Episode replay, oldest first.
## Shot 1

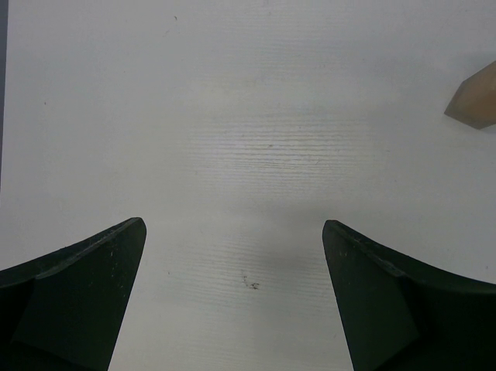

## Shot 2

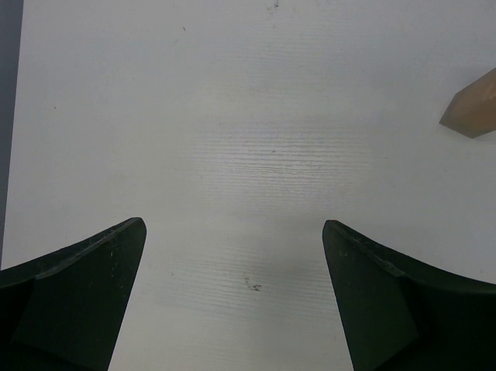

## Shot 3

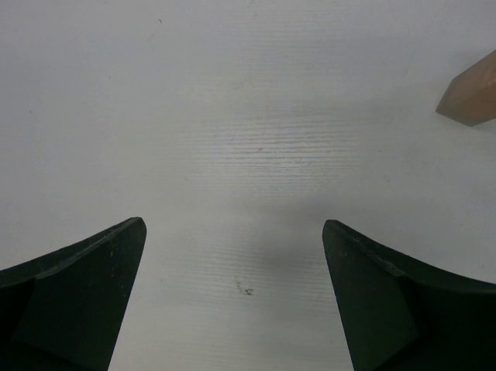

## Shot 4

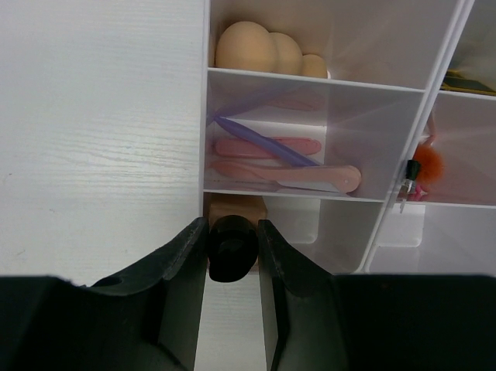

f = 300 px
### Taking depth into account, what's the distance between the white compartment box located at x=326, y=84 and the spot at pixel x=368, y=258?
Approximately 9.9cm.

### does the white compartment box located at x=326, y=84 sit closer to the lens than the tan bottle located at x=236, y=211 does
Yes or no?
Yes.

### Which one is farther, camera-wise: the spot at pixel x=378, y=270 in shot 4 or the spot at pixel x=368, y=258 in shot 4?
The spot at pixel x=378, y=270 in shot 4.

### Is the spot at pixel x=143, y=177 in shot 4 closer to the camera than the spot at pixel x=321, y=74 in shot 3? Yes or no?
Yes.

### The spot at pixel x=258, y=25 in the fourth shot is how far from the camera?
Approximately 15.5cm.

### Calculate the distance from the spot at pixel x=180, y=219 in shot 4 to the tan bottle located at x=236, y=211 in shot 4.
Approximately 9.4cm.

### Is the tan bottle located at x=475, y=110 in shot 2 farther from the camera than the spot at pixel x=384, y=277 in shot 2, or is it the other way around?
The tan bottle located at x=475, y=110 in shot 2.

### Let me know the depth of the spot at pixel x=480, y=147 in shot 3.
Approximately 24.2cm.

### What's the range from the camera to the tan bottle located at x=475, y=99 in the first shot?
Approximately 21.4cm.

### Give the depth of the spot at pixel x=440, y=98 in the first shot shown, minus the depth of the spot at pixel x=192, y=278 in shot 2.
-4.4cm.

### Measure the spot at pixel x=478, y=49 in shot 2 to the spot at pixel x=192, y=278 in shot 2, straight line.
Approximately 33.3cm.

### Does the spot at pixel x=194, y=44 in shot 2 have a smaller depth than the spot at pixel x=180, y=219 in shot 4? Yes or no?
No.

